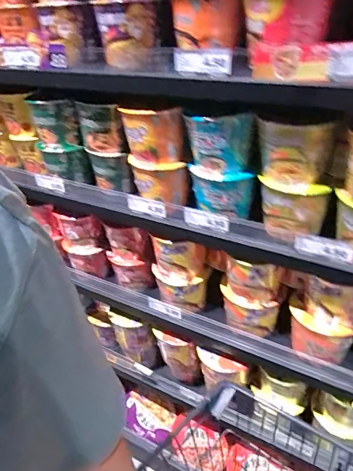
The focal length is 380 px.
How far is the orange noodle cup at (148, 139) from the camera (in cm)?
74.3
